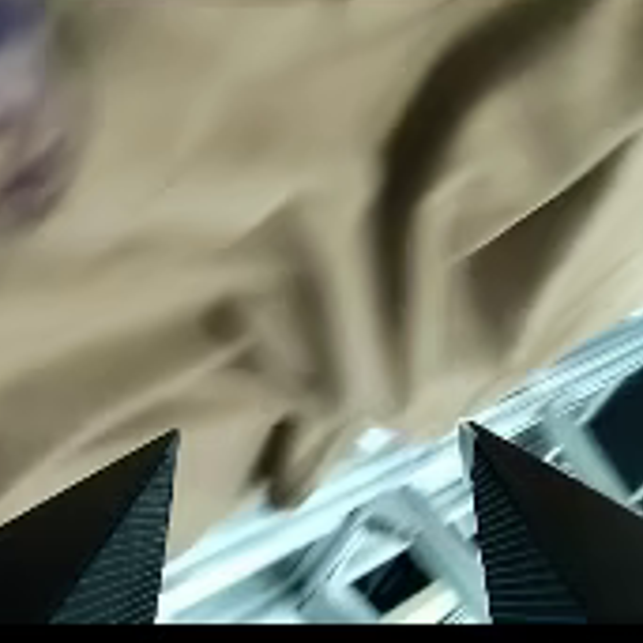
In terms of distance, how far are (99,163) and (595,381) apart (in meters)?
0.56

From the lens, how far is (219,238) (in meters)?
0.26

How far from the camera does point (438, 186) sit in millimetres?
303

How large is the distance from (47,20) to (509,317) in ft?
0.93

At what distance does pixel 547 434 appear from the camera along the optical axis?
0.64m

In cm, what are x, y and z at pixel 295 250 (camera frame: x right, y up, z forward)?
(-0.8, 2.3, 28.8)

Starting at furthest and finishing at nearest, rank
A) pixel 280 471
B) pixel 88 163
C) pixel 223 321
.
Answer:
pixel 280 471
pixel 223 321
pixel 88 163

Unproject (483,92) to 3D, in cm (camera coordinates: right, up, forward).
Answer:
(5.1, 7.3, 28.7)

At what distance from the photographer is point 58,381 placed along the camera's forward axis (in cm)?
26.1

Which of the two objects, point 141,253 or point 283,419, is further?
point 283,419

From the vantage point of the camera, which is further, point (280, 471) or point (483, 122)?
point (280, 471)

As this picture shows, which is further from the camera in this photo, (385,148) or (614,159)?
(614,159)

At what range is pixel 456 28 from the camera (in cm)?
25.4

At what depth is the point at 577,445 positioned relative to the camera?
63.0 centimetres

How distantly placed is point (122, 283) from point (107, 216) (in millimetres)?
29

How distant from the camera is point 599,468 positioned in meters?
0.63

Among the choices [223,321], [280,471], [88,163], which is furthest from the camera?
[280,471]

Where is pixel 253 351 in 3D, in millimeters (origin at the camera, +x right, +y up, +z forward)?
(-24, -11, 322)

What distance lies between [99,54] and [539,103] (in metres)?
0.18

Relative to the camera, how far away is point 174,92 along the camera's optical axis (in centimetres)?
20.5

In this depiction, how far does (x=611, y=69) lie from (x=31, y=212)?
221mm

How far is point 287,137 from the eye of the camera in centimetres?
24.3

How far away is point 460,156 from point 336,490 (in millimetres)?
255
